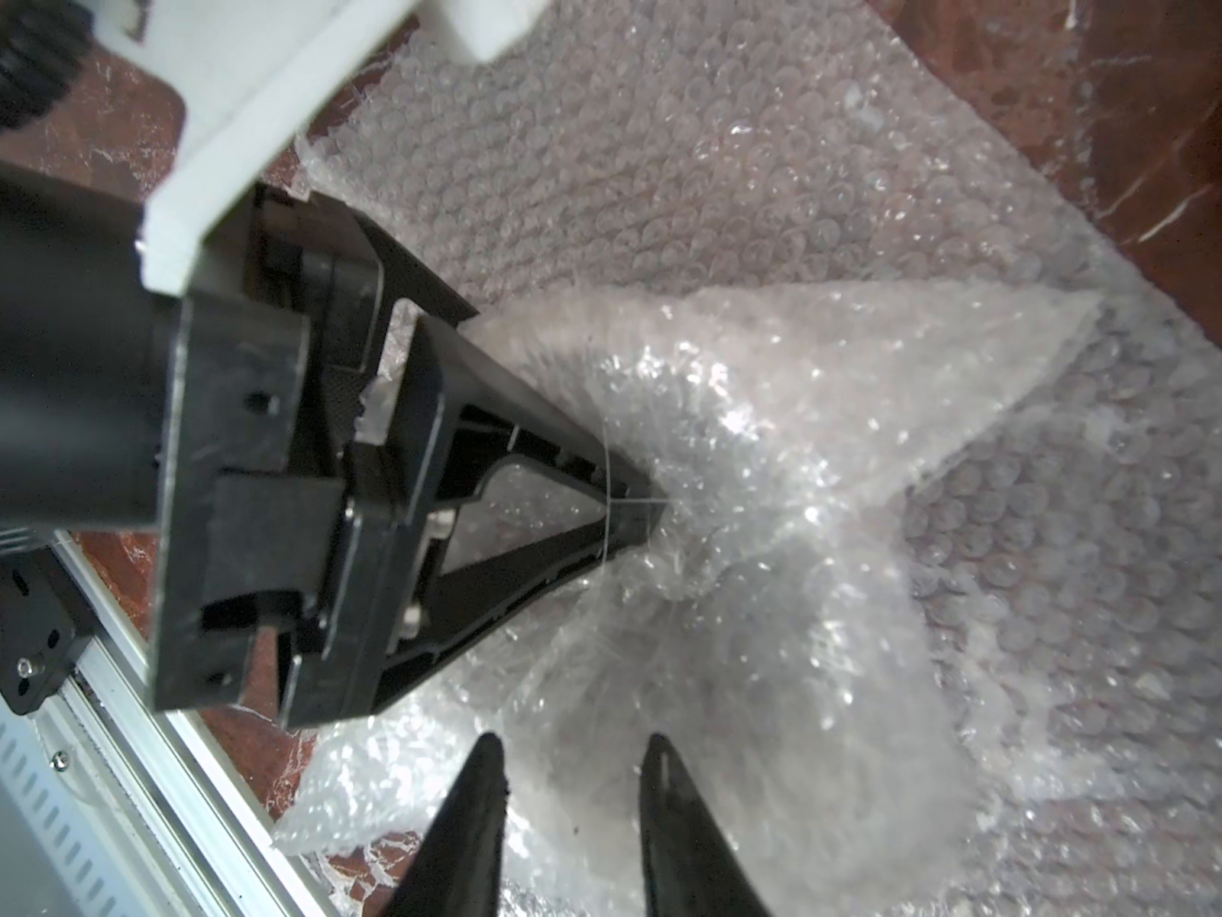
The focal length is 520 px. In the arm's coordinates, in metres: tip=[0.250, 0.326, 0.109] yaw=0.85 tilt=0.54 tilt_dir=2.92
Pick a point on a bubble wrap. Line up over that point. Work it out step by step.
Bubble wrap: pixel (1042, 556)
Spot straight below the gripper: (644, 610)
Gap right in the picture ≈ 0.121 m
Gap up in the picture ≈ 0.025 m
Picture right, in the arm's axes = (cos(yaw), sin(yaw)) = (cos(0.85), sin(0.85)) = (0.660, 0.751)
Picture up, in the arm's axes = (-sin(yaw), cos(yaw)) = (-0.751, 0.660)
Move = gap right · picture right + gap up · picture up = 0.121 · (0.660, 0.751) + 0.025 · (-0.751, 0.660) = (0.061, 0.107) m
Target = tip + move = (0.250, 0.326) + (0.061, 0.107) = (0.311, 0.433) m
Length of the move = √(0.061² + 0.107²) = 0.123 m
Already lined up (within 0.02 m)? 0.123 ≥ 0.02, so no
